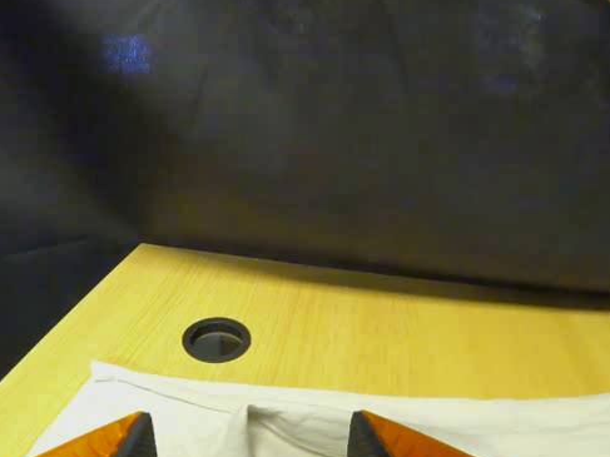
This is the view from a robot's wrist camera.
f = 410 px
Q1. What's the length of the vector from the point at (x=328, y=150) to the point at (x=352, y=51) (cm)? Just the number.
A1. 8.3

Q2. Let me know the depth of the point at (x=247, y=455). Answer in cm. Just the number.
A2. 18.5

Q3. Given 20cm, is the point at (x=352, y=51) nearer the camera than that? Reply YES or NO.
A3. NO

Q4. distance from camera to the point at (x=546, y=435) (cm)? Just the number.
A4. 21.1

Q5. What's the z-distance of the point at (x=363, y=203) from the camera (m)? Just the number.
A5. 0.312

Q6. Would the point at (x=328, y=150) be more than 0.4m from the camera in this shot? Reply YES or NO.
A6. NO

